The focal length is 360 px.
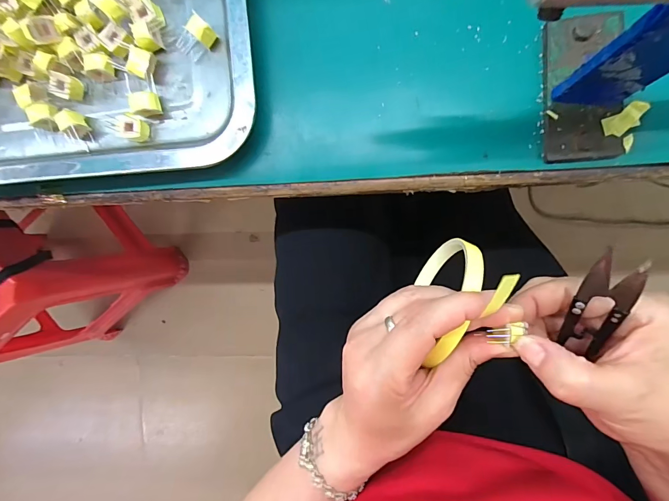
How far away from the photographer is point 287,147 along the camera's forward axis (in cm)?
22.9

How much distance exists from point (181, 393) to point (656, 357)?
1133 millimetres

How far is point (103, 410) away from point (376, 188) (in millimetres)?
1152

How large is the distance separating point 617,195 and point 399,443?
3.099 ft

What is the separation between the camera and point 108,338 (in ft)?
3.319

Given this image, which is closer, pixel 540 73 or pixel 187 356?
pixel 540 73

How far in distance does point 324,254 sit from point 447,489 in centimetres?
25.1

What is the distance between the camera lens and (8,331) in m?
0.642

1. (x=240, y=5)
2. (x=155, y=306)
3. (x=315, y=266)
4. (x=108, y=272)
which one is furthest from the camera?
(x=155, y=306)

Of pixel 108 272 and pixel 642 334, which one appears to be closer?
pixel 642 334

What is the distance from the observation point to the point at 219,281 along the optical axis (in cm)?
102.8

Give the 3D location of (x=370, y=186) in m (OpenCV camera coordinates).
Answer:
(0.023, -0.042, 0.233)

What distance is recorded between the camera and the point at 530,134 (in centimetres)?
21.5

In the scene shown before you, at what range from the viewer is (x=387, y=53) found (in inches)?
8.64

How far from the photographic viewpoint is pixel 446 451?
0.839 feet

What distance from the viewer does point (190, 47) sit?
0.762ft

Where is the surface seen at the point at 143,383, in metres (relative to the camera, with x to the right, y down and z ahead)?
(-0.555, 0.387, 1.041)

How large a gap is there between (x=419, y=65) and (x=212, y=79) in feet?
0.430

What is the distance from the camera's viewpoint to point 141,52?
0.223 metres

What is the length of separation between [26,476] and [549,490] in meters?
1.453

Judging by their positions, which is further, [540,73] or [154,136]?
[154,136]

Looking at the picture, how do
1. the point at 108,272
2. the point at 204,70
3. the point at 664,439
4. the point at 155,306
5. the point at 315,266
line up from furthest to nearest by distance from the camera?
the point at 155,306, the point at 108,272, the point at 315,266, the point at 204,70, the point at 664,439

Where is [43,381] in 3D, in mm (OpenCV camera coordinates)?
(-787, 353, 972)
